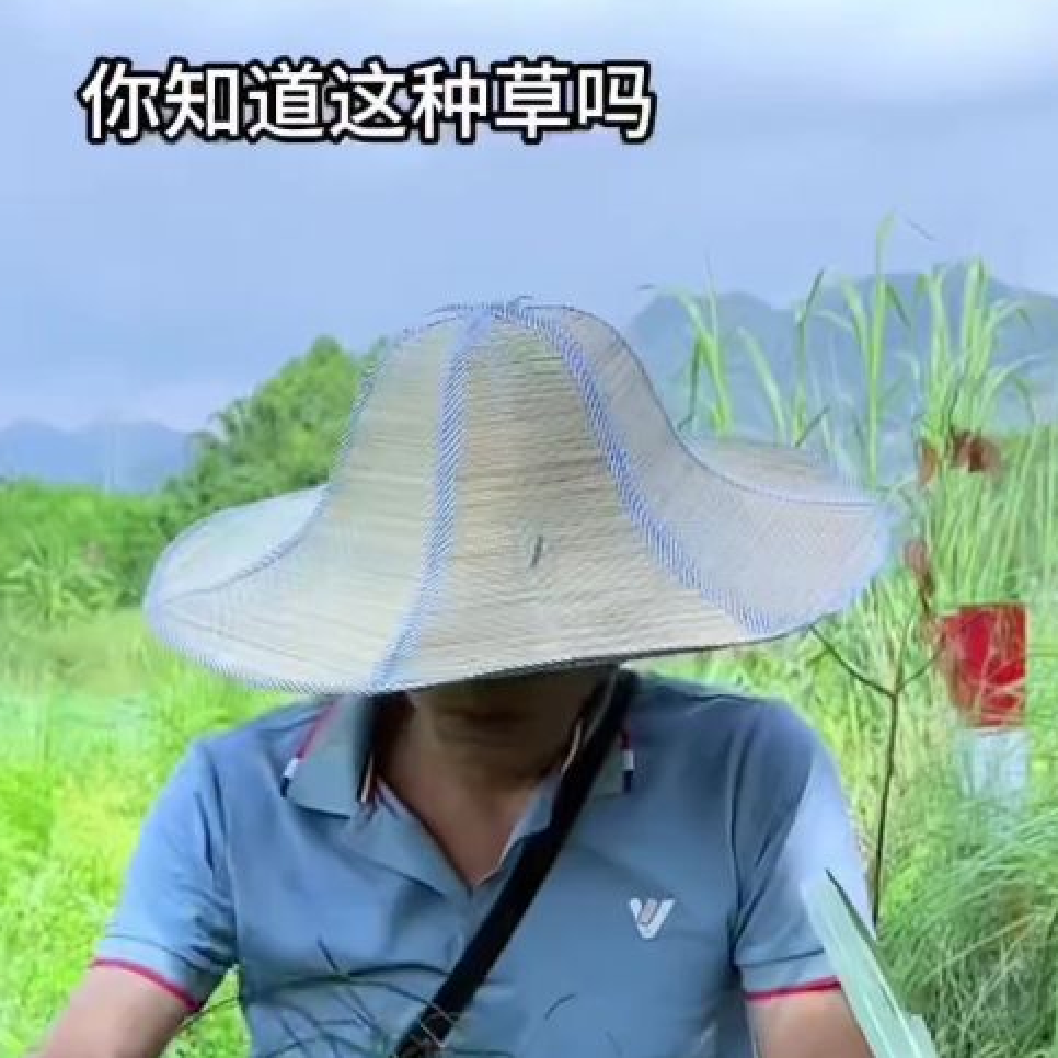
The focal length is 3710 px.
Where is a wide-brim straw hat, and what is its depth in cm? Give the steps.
Pixel: (515, 526)
Edge pixels: (156, 566), (864, 491)
Size in pixels = sqrt((864 - 156)^2 + (566 - 491)^2) = 712 px
Actual size: about 49.0 cm
Depth = focal length * actual size / size in pixels = 3710 * 49.0 / 712 = 255.3 cm
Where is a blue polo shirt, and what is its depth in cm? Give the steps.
Pixel: (568, 971)
Edge pixels: (125, 899), (826, 982)
Size in pixels = sqrt((826 - 125)^2 + (982 - 899)^2) = 706 px
Actual size: about 49.7 cm
Depth = focal length * actual size / size in pixels = 3710 * 49.7 / 706 = 261.2 cm
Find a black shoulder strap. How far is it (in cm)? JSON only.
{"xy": [487, 936], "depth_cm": 257.8}
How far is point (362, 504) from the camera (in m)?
2.595
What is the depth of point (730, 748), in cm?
260.0
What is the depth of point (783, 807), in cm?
259.1
